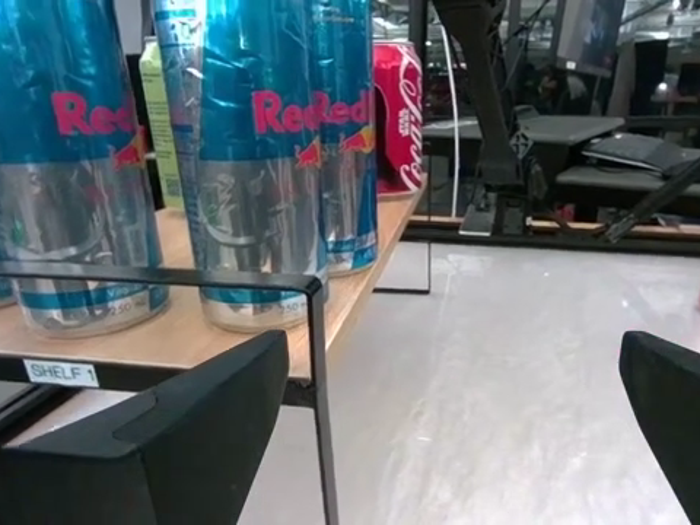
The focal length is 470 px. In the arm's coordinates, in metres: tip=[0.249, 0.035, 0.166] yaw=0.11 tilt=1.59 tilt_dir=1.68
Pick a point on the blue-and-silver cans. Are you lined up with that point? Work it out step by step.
Blue-and-silver cans: pixel (253, 161)
Going straight down, the gripper lands: below the picture
Offset right in the picture ≈ -0.063 m
Offset up in the picture ≈ 0.060 m
Picture right, in the arm's axes = (cos(yaw), sin(yaw)) = (cos(0.11), sin(0.11)) = (0.994, 0.110)
Picture up, in the arm's axes = (-sin(yaw), cos(yaw)) = (-0.110, 0.994)
Move = offset right × picture right + offset up × picture up = -0.063 × (0.994, 0.110) + 0.060 × (-0.110, 0.994) = (-0.069, 0.053) m
New position = tip + move = (0.249, 0.035) + (-0.069, 0.053) = (0.180, 0.088) m
Length of the move = √((-0.069)² + 0.053²) = 0.087 m
Lined up (within 0.02 m)? 0.087 ≥ 0.02, so no
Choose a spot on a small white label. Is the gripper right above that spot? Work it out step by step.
Small white label: pixel (60, 371)
Going straight down, the gripper lands: below the picture
Offset right in the picture ≈ -0.131 m
Offset up in the picture ≈ 0.044 m
Picture right, in the arm's axes = (cos(yaw), sin(yaw)) = (cos(0.11), sin(0.11)) = (0.994, 0.110)
Picture up, in the arm's axes = (-sin(yaw), cos(yaw)) = (-0.110, 0.994)
Move = offset right × picture right + offset up × picture up = -0.131 × (0.994, 0.110) + 0.044 × (-0.110, 0.994) = (-0.135, 0.029) m
New position = tip + move = (0.249, 0.035) + (-0.135, 0.029) = (0.114, 0.064) m
Length of the move = √((-0.135)² + 0.029²) = 0.138 m
Lined up (within 0.02 m)? 0.138 ≥ 0.02, so no
